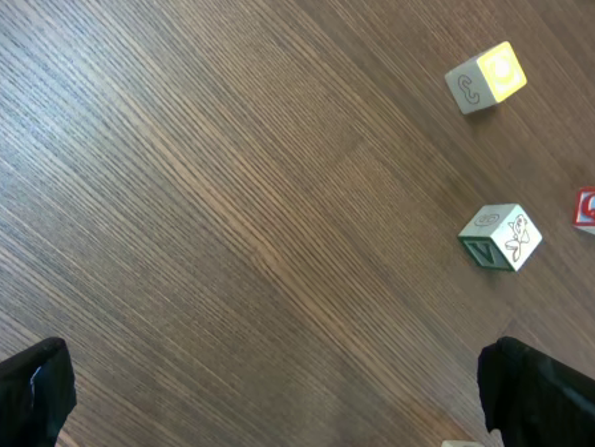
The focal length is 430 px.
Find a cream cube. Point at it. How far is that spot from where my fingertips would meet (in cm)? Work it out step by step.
Where the fingertips would meet: at (278, 361), depth ≈ 9.5 cm
Cream cube: at (500, 236), depth ≈ 25.7 cm
Ahead = object depth − fingertip depth = 25.7 − 9.5 = 16.2 cm
Right of the fingertips ≈ 13.1 cm
Down from the fingertips ≈ -1.8 cm
Total distance = √(ahead² + right² + down²) = √(16.2² + 13.1² + (-1.8)²) = 20.9 cm
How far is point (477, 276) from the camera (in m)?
0.287
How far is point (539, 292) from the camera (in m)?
0.304
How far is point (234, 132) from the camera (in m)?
0.240
